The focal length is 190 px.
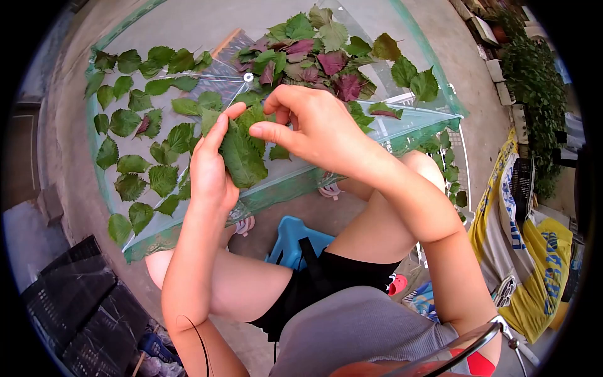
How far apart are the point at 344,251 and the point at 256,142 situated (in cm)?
32.6

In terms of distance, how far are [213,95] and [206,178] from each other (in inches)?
12.95

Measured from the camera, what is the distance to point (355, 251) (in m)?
0.39

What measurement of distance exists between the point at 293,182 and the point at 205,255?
151 mm

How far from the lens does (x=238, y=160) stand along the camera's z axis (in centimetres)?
23.7

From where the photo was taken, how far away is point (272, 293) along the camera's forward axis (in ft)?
1.29

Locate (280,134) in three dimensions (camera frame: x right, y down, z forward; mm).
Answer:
(-17, -58, 189)

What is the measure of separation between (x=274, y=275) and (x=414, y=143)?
0.60 metres

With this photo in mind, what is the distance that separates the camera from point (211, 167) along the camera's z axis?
0.19 m

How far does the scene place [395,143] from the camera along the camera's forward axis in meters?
0.26

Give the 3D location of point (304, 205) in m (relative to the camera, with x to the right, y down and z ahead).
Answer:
(0.027, 0.056, 0.795)

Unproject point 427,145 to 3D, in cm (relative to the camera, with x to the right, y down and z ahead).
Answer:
(45.1, -16.2, 54.6)

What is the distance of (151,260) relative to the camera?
24.5 cm

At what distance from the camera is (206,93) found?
38.6 cm

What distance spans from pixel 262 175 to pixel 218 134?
78 millimetres

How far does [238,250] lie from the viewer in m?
0.78

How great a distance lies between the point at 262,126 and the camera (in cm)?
19.0

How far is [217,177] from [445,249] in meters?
0.33
